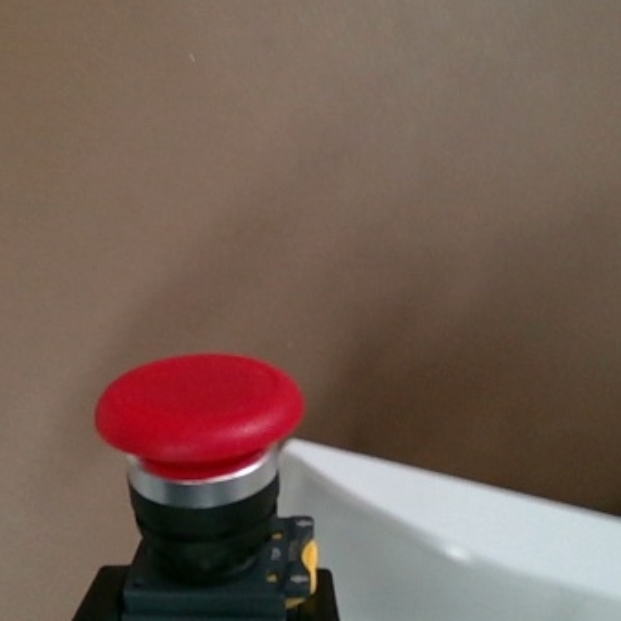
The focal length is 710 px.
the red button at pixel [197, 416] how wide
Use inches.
about 1.5 in
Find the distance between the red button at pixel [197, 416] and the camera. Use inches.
about 5.1 in
